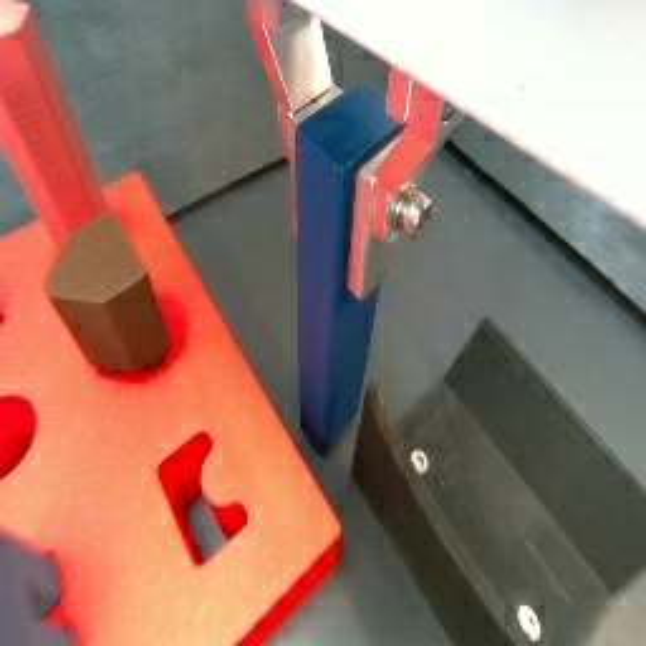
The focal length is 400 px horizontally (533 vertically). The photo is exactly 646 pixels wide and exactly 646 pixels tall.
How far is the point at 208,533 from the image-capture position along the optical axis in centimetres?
21.6

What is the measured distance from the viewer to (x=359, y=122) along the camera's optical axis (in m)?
0.129

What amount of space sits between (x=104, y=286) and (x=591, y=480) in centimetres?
24.8

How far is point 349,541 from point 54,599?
13.7 centimetres

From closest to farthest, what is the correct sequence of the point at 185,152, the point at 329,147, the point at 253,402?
the point at 329,147 < the point at 253,402 < the point at 185,152

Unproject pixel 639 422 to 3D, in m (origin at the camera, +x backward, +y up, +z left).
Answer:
(-0.252, -0.047, -0.209)

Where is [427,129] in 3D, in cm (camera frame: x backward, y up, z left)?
(-9.6, 3.6, -2.7)

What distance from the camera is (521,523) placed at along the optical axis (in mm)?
215

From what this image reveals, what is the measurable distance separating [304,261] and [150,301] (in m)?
0.074

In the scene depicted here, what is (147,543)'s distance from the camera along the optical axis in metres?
0.167

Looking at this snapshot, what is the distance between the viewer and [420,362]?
27.0 centimetres

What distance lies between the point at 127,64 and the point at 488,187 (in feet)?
1.016

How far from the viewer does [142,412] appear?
194 millimetres

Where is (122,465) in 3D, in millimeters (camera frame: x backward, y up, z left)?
(-182, -49, 89)

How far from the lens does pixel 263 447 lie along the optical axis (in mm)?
187

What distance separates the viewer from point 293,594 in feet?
0.570

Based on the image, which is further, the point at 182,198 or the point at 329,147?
the point at 182,198

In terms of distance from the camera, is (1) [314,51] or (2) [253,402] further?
(2) [253,402]

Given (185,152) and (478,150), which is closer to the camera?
(185,152)

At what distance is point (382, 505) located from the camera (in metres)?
0.207

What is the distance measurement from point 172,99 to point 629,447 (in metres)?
0.371

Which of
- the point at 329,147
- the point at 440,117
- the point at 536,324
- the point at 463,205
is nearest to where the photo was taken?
the point at 440,117

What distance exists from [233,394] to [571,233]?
28.1 cm
